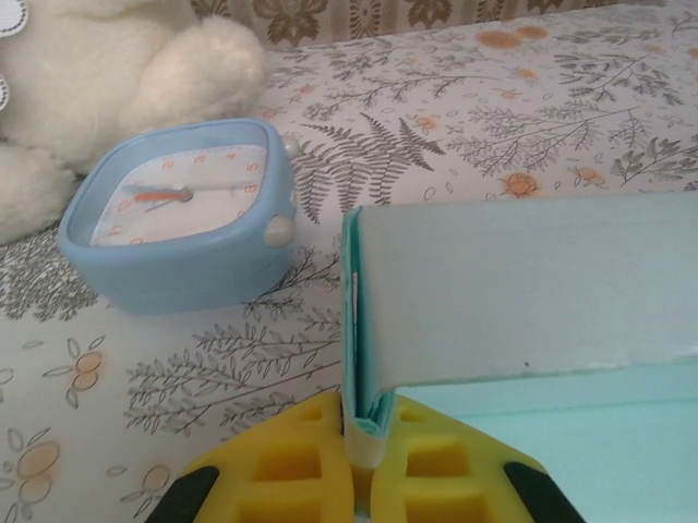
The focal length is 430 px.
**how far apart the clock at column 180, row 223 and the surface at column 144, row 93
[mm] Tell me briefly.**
My estimate is 83mm.

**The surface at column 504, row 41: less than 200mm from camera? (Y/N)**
N

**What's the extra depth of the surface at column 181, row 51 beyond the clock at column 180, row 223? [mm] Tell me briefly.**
The gap is 32mm.

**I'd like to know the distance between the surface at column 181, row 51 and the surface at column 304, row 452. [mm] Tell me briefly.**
They're about 209mm apart.

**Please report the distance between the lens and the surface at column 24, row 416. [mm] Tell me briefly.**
Estimated at 156mm.

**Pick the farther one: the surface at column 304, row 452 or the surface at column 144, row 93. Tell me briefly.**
The surface at column 144, row 93, I'd say.

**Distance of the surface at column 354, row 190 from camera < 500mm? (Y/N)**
Y

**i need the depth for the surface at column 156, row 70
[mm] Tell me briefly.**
That's 211mm.

